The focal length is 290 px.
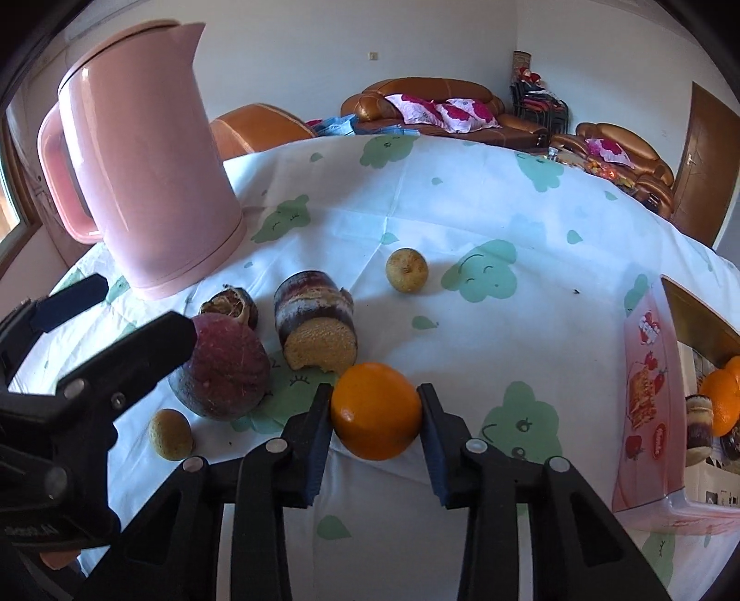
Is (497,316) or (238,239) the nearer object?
(497,316)

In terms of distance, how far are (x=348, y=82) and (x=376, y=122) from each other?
638 mm

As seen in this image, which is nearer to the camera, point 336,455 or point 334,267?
point 336,455

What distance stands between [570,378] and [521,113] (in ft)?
13.316

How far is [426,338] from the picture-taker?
0.156m

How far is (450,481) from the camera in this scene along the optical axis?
0.207 ft

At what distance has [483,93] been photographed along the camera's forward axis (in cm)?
229.0

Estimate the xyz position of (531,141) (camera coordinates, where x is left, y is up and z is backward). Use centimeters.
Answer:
(-165.2, 185.1, -221.0)

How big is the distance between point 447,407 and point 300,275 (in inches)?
3.88

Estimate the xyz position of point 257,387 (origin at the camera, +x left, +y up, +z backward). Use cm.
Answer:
(5.1, -3.0, -11.5)

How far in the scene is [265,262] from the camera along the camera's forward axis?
8.11 inches

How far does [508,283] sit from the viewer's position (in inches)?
6.93

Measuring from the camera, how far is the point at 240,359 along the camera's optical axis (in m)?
0.109

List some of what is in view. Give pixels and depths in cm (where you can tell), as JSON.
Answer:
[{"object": "pink tin", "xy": [648, 407]}, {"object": "orange", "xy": [376, 410], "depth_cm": 9.4}]

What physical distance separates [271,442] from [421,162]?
9.01 inches

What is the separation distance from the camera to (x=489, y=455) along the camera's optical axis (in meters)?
0.067

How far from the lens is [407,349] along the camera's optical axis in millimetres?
151
